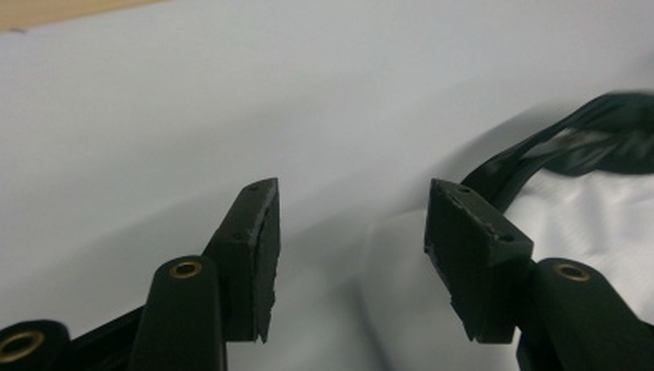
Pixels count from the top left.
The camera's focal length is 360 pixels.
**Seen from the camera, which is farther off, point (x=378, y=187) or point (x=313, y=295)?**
point (x=378, y=187)

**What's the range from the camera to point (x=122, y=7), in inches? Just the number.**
8

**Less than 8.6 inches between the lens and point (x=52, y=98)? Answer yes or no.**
Yes.

